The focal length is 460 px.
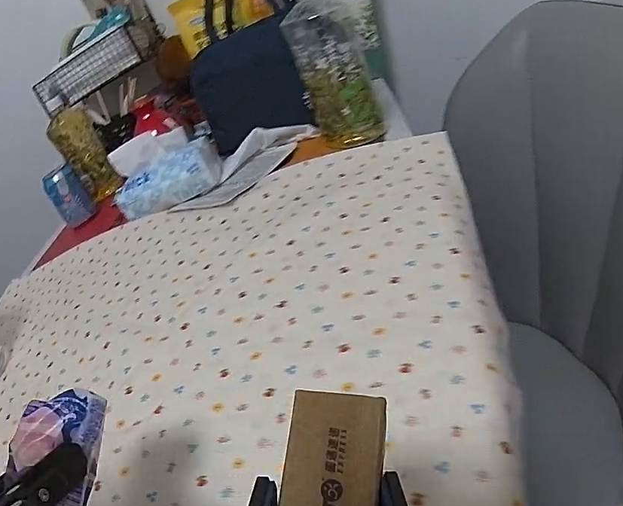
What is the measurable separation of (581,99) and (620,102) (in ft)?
0.168

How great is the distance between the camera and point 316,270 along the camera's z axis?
1.273 feet

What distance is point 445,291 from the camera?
0.321 meters

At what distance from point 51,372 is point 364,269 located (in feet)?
1.082

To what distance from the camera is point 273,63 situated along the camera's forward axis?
62.1 centimetres

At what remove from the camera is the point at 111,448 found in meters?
0.297

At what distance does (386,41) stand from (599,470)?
0.866m

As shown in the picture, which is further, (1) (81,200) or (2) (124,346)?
(1) (81,200)

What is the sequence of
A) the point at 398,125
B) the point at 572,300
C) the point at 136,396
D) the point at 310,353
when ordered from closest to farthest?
the point at 310,353 < the point at 136,396 < the point at 572,300 < the point at 398,125

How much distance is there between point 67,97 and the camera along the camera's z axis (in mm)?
851

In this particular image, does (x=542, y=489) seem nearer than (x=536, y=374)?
Yes

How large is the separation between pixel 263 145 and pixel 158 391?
426mm

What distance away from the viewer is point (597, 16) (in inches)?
17.04

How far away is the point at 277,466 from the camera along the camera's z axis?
24.4 cm

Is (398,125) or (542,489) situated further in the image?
(398,125)

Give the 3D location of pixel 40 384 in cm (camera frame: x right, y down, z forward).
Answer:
(-28.2, 11.9, 40.5)

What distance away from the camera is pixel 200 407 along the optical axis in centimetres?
30.3

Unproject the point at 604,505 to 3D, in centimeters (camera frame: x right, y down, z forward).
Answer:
(33.5, 26.2, 38.5)

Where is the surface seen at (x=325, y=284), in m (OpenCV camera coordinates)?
(0.011, 0.025, 0.369)

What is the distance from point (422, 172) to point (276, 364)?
27.5 cm

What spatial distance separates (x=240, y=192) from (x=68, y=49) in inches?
26.31

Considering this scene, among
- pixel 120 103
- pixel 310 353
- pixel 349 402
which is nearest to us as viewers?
pixel 349 402

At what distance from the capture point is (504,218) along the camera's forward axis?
0.595m
